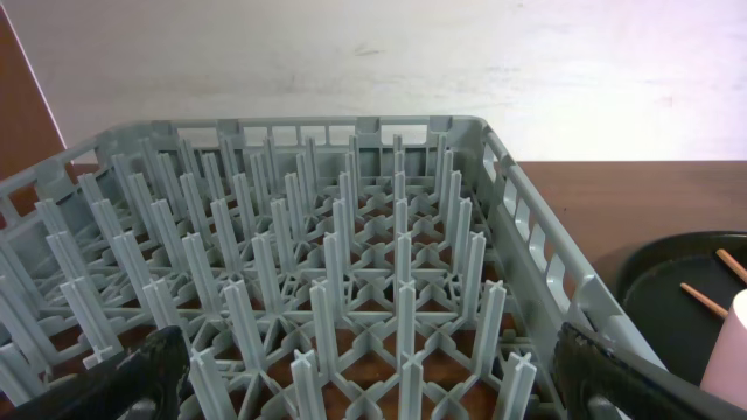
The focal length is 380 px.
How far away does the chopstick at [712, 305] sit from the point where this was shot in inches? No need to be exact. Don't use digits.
Thirteen inches.
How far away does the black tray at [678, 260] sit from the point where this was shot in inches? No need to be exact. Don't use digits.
Fifteen inches.
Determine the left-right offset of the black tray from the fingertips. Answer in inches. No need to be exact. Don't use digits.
Twelve inches right.
